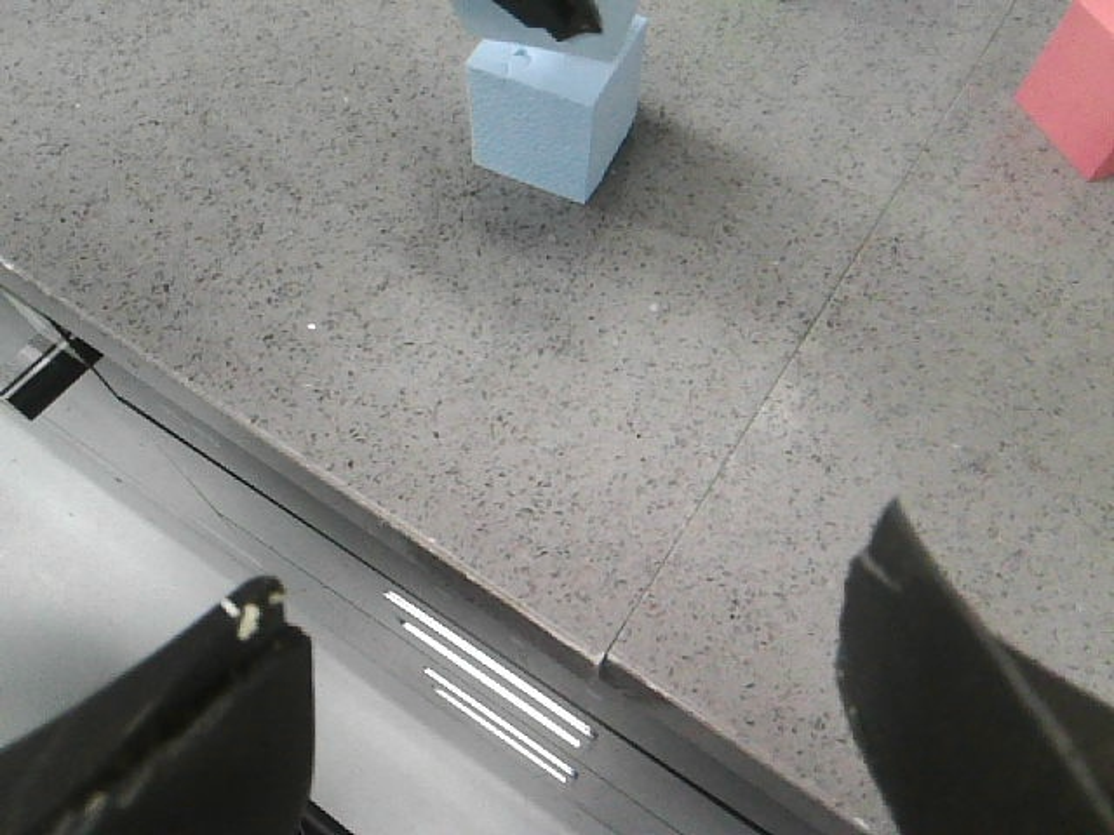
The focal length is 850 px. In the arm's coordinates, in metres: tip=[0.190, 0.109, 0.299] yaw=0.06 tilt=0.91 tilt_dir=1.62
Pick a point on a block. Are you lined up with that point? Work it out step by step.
Block: at (1066, 94)
Where the gripper would land if it went straight down: (562, 805)
Error right in the image ≈ 0.246 m
Error up in the image ≈ 0.306 m
Image right, in the arm's axes = (cos(yaw), sin(yaw)) = (cos(0.06), sin(0.06)) = (0.998, 0.060)
Image up, in the arm's axes = (-sin(yaw), cos(yaw)) = (-0.060, 0.998)
Move = error right × image right + error up × image up = 0.246 × (0.998, 0.060) + 0.306 × (-0.060, 0.998) = (0.227, 0.320) m
Goal = tip + move = (0.190, 0.109) + (0.227, 0.320) = (0.417, 0.429) m
Distance to move = √(0.227² + 0.320²) = 0.392 m
Lined up (within 0.02 m)? 0.392 ≥ 0.02, so no
